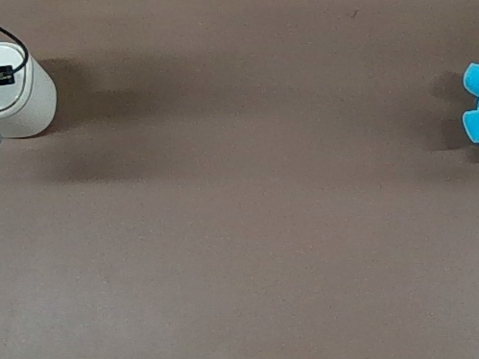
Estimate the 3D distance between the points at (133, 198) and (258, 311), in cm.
28.3
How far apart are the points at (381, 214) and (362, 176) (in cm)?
7.3
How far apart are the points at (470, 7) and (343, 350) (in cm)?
66.0
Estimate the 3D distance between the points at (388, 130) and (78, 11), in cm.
62.5
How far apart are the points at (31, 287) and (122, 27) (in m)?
0.485
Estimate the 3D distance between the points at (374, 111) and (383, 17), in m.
0.189
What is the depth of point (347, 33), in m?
1.178
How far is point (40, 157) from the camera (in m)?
1.110
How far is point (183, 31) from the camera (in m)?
1.189
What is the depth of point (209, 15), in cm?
120.1
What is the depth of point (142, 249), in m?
1.053
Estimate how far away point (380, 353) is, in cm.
98.3
